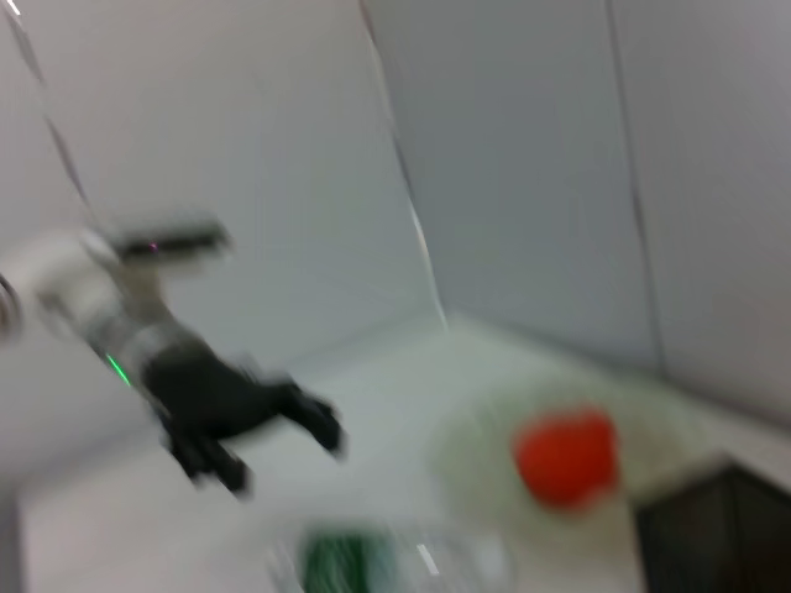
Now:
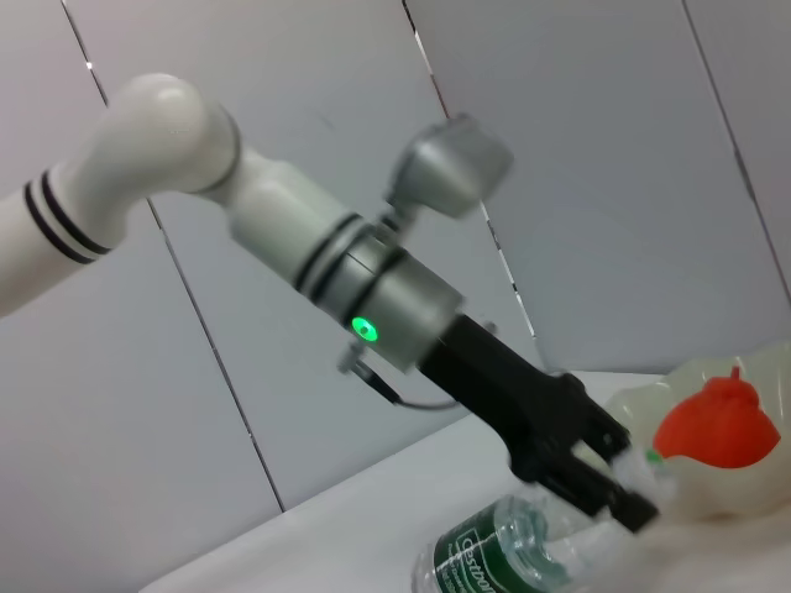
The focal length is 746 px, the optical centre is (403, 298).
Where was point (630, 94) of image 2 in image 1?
[542, 96]
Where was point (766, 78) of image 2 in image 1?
[662, 126]
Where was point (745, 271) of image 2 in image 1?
[614, 280]
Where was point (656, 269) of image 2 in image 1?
[540, 255]
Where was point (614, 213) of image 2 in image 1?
[511, 195]
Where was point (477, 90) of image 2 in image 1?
[398, 36]
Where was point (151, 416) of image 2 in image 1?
[40, 339]
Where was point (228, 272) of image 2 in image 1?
[124, 199]
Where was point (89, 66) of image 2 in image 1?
out of view
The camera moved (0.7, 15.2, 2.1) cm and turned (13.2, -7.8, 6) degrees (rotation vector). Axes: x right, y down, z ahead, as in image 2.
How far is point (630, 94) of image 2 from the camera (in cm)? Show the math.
Match in image 1: (542, 96)
Lens distortion: small
Without the rotation = (542, 96) rotated by (-13.2, 7.8, -6) degrees = (630, 250)
Parallax in y = 250 - 94 = 156 px
Pixels from centre = 250 - 298 = -48 px
Depth = (focal length * move down - pixels from centre * move ahead) / parallax = (746 * 15.2 - (-48) * 2.1) / 156 = (11339.2 - (-100.8)) / 156 = 11440 / 156 = 73.3 cm
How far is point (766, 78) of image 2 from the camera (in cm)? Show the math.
Match in image 1: (662, 126)
Lens distortion: small
Without the rotation = (662, 126) rotated by (-13.2, 7.8, -6) degrees = (761, 264)
Parallax in y = 264 - 78 = 186 px
Pixels from centre = 264 - 298 = -34 px
Depth = (focal length * move down - pixels from centre * move ahead) / parallax = (746 * 15.2 - (-34) * 2.1) / 186 = (11339.2 - (-71.4)) / 186 = 11410.6 / 186 = 61.3 cm
